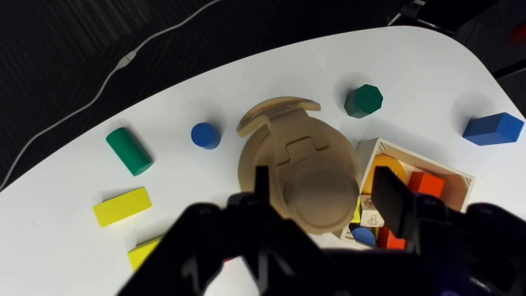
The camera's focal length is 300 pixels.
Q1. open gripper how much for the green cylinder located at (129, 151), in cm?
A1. 3 centimetres

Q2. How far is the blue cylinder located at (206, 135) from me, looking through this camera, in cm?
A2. 36 centimetres

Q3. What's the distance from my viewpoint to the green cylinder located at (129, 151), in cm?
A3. 39 centimetres

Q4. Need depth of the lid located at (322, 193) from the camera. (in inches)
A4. 6 inches

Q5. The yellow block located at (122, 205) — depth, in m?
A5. 0.40 metres

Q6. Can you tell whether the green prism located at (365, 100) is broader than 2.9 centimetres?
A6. yes

